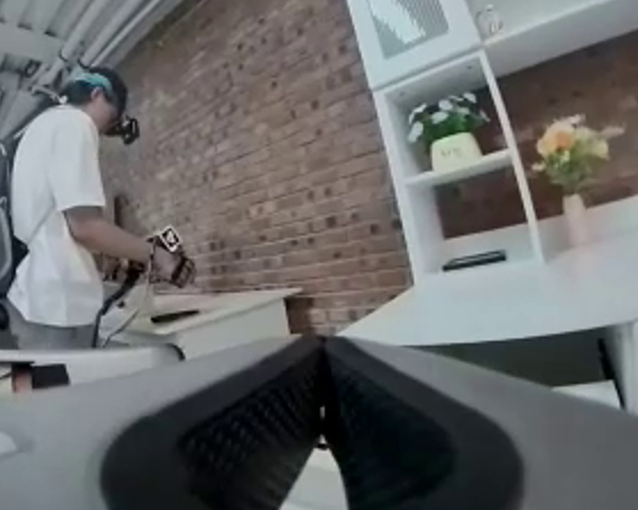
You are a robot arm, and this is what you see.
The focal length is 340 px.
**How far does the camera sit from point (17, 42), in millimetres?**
1883

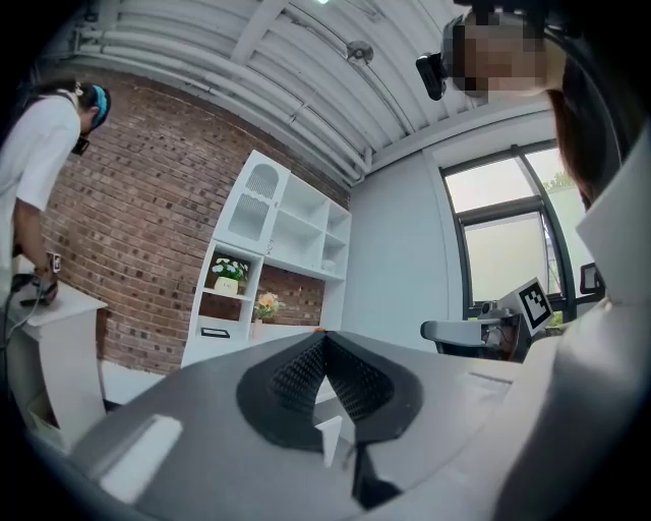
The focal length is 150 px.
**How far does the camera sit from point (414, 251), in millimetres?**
1220

